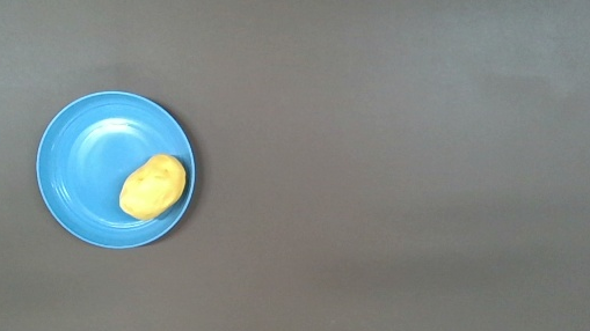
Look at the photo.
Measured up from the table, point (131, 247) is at 2.3 cm.
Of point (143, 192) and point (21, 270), point (21, 270) is lower.
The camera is 58.2 cm above the table.
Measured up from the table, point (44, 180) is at 1.8 cm.
